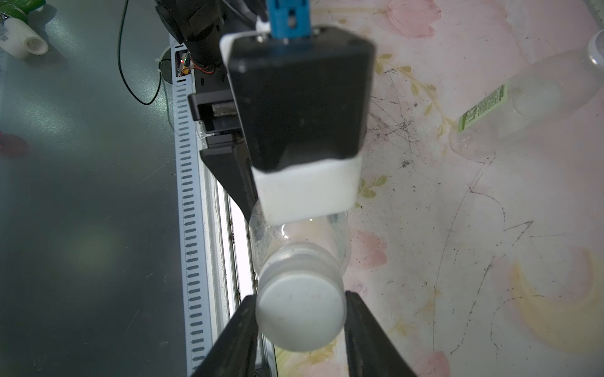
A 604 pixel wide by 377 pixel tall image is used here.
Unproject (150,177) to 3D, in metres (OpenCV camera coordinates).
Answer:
(-0.265, -0.010, 0.378)

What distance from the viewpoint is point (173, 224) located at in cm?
36.0

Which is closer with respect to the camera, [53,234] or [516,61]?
[53,234]

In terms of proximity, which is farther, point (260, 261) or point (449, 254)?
point (449, 254)

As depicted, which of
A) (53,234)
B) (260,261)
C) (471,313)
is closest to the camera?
(260,261)

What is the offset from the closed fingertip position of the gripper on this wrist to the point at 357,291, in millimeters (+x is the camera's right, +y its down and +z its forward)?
(91, 106, 234)

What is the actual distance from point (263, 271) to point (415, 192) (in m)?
0.340

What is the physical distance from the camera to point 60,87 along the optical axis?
1.383 feet

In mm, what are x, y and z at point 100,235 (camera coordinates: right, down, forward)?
(-338, 82, 358)

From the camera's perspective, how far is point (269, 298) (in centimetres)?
8.4

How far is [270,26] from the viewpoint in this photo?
50 millimetres

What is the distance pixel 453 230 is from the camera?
0.343 meters

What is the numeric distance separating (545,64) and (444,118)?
0.156 metres

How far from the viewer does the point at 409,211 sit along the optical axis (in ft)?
1.154

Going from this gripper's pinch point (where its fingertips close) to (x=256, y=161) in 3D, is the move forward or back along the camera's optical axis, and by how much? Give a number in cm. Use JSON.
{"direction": "back", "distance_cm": 4.2}

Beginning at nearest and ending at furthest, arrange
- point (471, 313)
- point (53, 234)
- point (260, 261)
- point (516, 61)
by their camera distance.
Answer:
1. point (260, 261)
2. point (471, 313)
3. point (53, 234)
4. point (516, 61)

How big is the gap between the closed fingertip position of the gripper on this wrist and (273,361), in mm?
292

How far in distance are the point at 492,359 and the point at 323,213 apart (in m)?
0.426

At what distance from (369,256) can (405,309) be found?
3.42 inches

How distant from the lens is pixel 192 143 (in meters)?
0.389

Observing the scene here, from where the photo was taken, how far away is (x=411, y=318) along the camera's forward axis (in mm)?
319

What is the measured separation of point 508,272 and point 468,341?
117 mm

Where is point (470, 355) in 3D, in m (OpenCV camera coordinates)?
(0.248, 0.233, 0.306)

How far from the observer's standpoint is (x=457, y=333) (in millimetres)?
313

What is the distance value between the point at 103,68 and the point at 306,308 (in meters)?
0.592

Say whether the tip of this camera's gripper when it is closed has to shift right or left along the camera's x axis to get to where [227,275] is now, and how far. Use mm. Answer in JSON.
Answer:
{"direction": "left", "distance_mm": 116}
